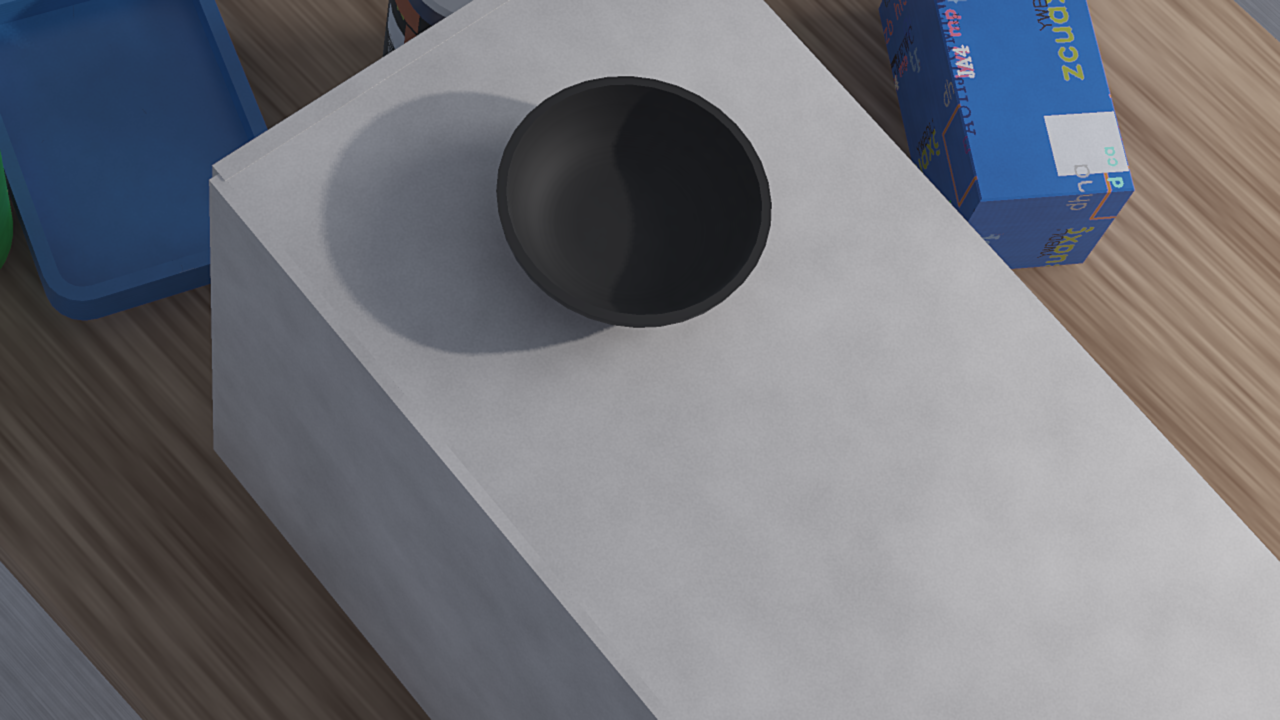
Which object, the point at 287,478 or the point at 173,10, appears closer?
the point at 287,478

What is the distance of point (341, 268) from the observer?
0.742 m

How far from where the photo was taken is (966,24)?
992 mm

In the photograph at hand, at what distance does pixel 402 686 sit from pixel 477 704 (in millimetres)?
76

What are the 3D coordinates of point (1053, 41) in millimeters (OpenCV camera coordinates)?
(164, -127, 995)

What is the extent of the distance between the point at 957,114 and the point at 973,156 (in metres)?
0.021

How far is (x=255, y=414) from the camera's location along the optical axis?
0.864 metres

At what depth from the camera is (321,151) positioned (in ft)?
2.481

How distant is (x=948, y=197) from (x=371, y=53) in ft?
0.794

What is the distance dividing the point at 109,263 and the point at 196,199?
43mm

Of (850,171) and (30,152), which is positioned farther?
(30,152)

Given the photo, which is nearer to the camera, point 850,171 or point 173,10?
point 850,171

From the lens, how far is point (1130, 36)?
1.083 m

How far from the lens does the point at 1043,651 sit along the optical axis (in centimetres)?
72.6

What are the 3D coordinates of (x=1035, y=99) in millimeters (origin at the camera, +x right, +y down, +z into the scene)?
(155, -102, 983)

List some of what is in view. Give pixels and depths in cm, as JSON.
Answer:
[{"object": "box", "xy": [1011, 120], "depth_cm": 97.7}]

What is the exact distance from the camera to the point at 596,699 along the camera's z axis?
0.737 m

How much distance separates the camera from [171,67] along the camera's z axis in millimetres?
1004
